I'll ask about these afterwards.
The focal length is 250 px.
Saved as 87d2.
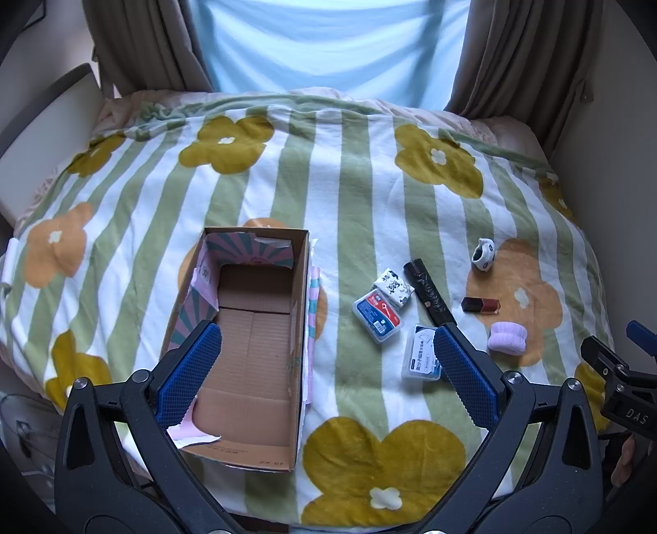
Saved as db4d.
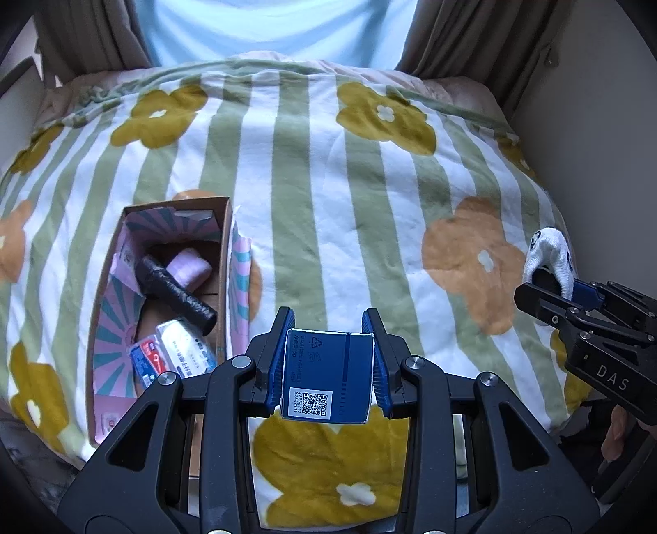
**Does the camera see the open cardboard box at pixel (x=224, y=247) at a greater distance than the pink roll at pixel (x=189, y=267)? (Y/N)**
N

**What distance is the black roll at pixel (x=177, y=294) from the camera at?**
29.7 centimeters

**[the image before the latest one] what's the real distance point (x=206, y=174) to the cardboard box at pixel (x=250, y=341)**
41.8 centimeters

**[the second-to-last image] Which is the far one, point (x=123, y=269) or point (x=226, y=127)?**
point (x=226, y=127)

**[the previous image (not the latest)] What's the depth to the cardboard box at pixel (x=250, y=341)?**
38.4 centimeters

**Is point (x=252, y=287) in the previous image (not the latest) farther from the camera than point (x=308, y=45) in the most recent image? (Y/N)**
N

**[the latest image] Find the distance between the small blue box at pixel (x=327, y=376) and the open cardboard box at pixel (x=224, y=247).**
24.4 centimeters

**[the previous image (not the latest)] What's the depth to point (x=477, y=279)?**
48.5 centimeters

